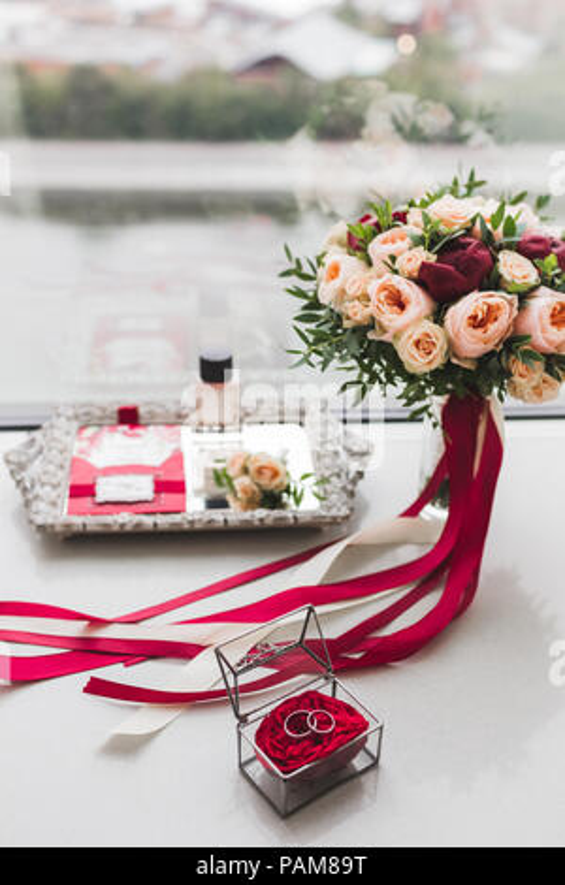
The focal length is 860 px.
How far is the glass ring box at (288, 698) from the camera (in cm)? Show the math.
Edge pixels: (246, 632), (334, 789)
Actual size: about 16.0 cm
Apparent size = sqrt((334 - 246)^2 + (789 - 632)^2) = 180 px
Distance = focal length * actual size / apparent size = 860 * 16.0 / 180 = 76.4 cm
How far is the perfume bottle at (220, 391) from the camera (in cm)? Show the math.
Edge pixels: (218, 354), (218, 429)
Actual size: about 10.4 cm
Apparent size = 429 - 354 = 75 px
Distance = focal length * actual size / apparent size = 860 * 10.4 / 75 = 119.3 cm
